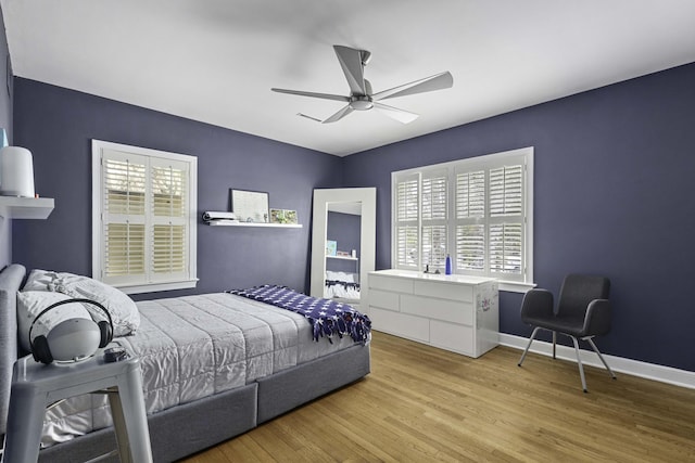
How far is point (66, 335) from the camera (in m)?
1.141
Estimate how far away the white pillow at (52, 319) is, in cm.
163.2
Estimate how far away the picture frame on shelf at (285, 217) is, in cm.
489.8
